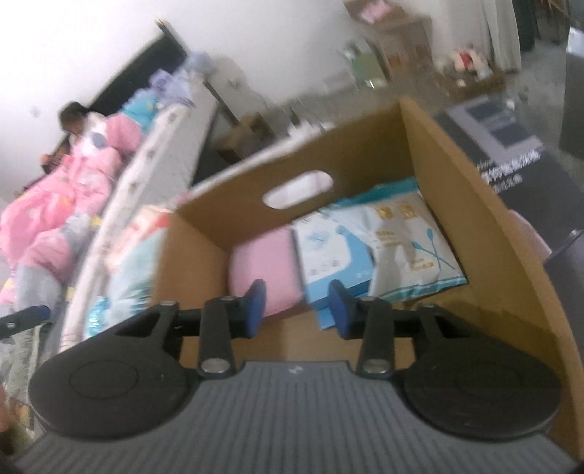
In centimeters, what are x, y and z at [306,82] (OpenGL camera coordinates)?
(5.6, 93.4, -162.0)

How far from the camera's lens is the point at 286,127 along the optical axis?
4.886ft

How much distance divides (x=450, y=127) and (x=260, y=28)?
4.847 ft

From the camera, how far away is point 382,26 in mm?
1010

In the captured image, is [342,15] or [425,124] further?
[342,15]

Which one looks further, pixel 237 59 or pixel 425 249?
pixel 237 59

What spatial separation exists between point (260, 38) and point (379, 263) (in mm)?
1683

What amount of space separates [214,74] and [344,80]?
840mm

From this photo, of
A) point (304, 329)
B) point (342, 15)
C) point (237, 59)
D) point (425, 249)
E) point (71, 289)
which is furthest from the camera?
point (237, 59)

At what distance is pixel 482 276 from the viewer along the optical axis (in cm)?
15.6

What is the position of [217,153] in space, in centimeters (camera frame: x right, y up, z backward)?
(-43.0, 38.2, -138.1)

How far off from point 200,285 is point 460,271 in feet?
0.857

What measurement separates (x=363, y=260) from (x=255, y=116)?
4.424 feet

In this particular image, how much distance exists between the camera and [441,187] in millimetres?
191

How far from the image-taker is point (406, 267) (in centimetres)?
20.6

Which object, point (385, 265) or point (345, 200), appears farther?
point (345, 200)

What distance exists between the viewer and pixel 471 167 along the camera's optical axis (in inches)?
5.26

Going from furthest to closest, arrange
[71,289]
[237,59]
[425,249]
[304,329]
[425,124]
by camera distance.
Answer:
[237,59] > [71,289] > [304,329] > [425,249] > [425,124]

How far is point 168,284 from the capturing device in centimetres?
24.5

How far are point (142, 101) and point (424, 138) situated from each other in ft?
5.366

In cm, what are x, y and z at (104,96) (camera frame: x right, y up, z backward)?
(-139.7, 93.1, -143.7)

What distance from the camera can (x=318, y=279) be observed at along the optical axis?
0.246m

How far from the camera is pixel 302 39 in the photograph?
55.02 inches
